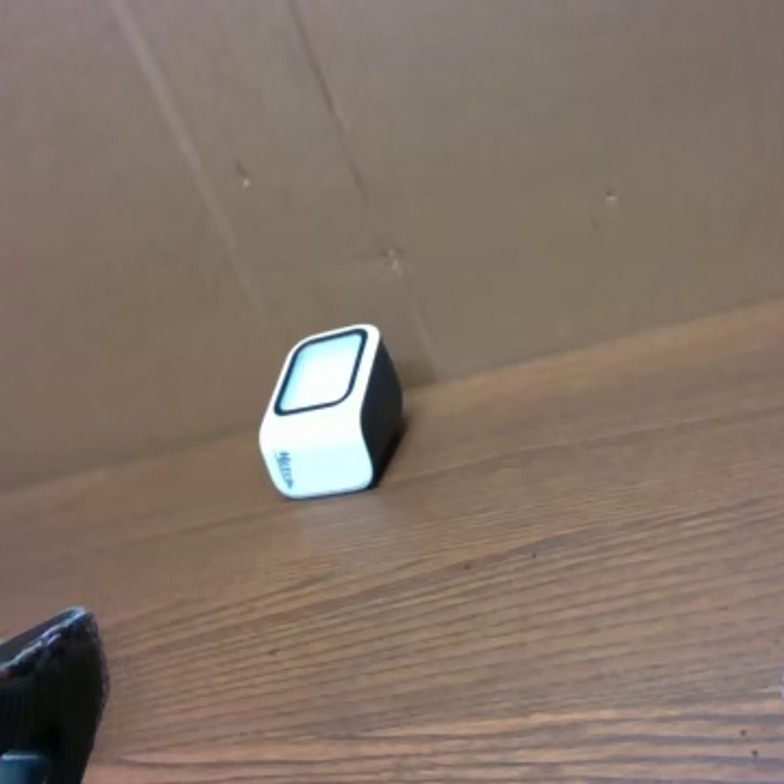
Current distance from fingertips to the white barcode scanner at column 329, row 427 (millimetres)? Roughly is fine. Return JSON.
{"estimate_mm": 427}
